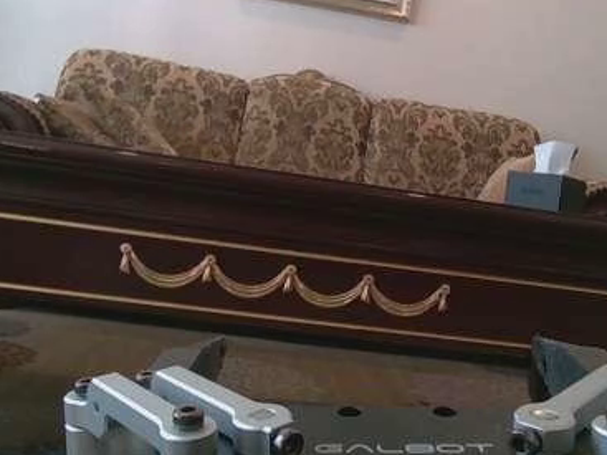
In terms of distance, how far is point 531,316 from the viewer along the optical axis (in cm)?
90.6

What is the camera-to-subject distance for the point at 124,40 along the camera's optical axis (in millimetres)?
2893

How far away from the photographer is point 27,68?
287.8cm

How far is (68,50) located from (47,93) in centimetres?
21.1

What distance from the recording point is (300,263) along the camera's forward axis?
2.894 ft

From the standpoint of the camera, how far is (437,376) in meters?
1.891

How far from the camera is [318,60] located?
2.943 meters

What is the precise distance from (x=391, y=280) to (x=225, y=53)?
2.252 m

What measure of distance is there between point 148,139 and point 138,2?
1.010m

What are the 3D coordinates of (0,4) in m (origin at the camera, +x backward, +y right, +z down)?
(-2.858, -1.312, -0.974)

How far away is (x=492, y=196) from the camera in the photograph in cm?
243.9

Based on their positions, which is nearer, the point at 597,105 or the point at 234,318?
the point at 234,318

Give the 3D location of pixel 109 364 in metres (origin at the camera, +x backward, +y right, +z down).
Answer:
(-1.613, -0.465, 0.331)

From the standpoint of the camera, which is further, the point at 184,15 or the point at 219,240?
the point at 184,15

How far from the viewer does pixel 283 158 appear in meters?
2.594

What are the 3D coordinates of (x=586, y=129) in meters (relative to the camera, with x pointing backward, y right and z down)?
(-2.989, 1.355, -0.468)

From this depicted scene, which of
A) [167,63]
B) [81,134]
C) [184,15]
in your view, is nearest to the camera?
[81,134]

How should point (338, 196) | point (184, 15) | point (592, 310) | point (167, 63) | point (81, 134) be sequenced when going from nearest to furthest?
point (338, 196)
point (592, 310)
point (81, 134)
point (167, 63)
point (184, 15)

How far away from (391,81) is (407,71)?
0.091m

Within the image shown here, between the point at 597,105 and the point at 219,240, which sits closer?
the point at 219,240

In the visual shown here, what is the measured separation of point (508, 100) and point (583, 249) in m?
2.252

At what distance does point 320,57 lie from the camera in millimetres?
2941

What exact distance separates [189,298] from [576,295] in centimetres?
54.2
